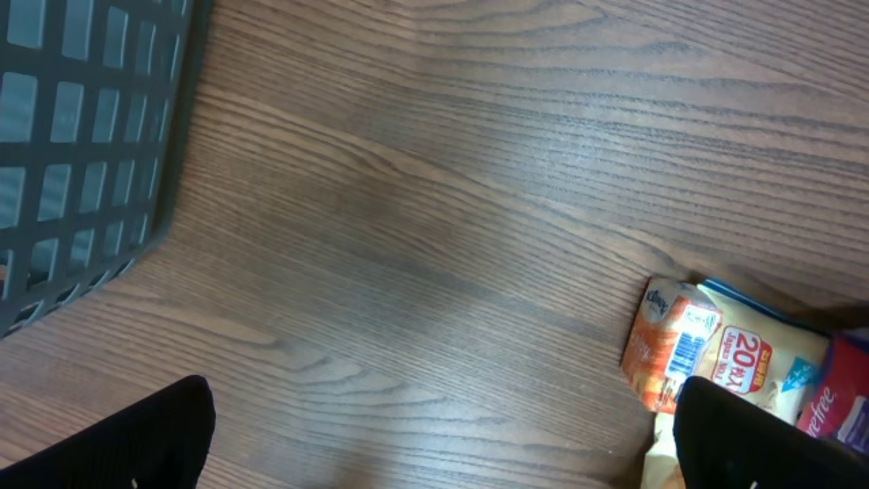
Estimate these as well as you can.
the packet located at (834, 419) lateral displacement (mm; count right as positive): 227
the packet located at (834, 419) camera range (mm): 249
